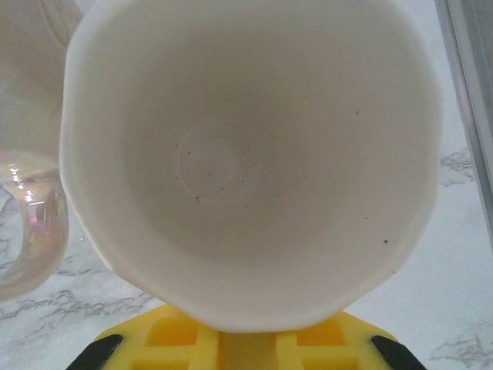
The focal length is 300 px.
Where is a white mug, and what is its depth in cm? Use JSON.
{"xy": [246, 154], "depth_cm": 14.7}
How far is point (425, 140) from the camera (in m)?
0.071
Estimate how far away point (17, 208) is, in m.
0.159
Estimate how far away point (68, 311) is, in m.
0.162
